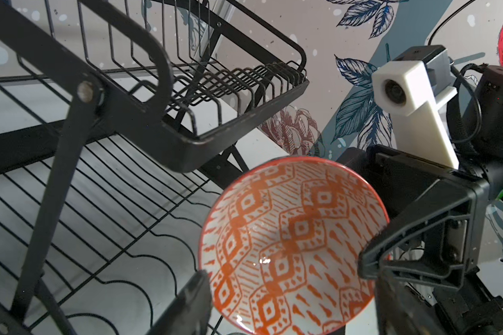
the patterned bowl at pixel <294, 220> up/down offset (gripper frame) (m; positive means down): 0.04
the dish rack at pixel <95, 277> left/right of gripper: left
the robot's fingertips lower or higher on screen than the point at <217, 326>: higher
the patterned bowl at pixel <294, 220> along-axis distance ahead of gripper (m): 0.07
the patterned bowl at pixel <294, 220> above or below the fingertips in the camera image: above
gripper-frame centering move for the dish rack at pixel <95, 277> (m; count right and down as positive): -0.19, 0.15
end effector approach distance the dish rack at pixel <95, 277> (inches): 4
